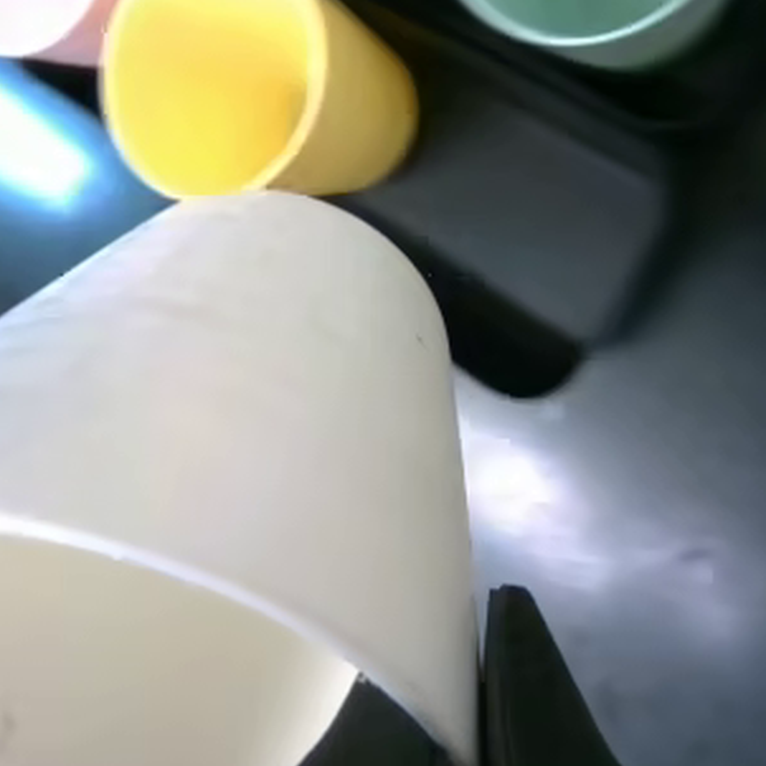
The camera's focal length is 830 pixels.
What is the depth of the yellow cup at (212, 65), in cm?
25.4
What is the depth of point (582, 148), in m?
0.281
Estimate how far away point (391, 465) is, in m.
0.084
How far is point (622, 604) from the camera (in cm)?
29.3
